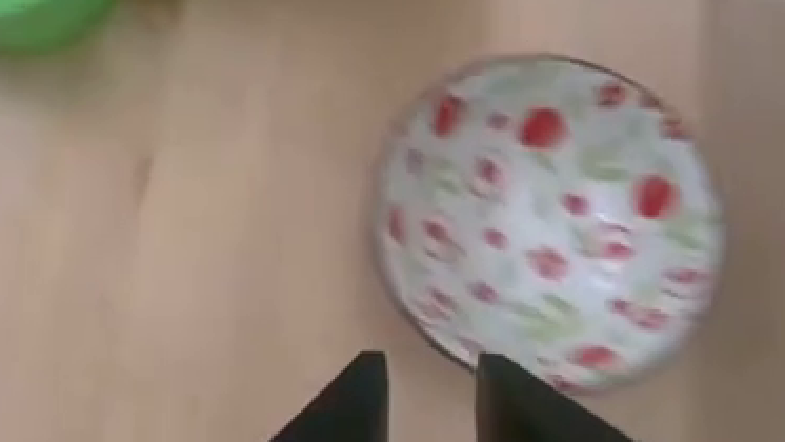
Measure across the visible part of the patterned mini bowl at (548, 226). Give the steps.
Real span ≈ 12.1 cm
Opposite edges: (381, 175), (718, 264)
Span in pixels = √((718 − 381)² + (264 − 175)²) = 349 px
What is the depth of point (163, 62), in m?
0.302
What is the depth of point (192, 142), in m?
0.295
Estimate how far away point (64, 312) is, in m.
0.280
